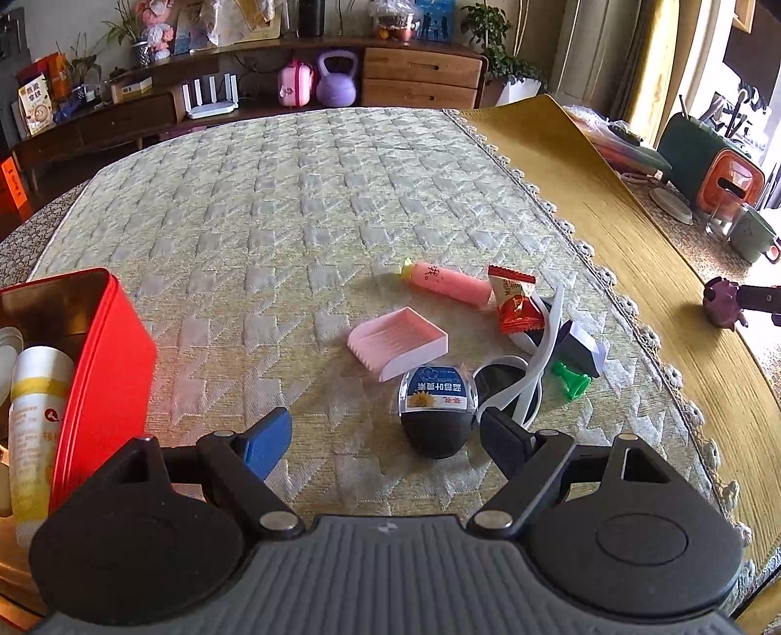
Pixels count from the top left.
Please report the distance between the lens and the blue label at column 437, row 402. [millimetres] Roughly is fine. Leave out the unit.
172
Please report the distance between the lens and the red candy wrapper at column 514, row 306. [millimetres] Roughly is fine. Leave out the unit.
208
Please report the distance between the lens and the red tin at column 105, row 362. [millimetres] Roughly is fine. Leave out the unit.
132
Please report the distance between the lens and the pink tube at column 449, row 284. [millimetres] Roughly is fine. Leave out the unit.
232
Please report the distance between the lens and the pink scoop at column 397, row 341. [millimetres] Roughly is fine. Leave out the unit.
198
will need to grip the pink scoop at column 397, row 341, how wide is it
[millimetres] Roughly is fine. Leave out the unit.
45
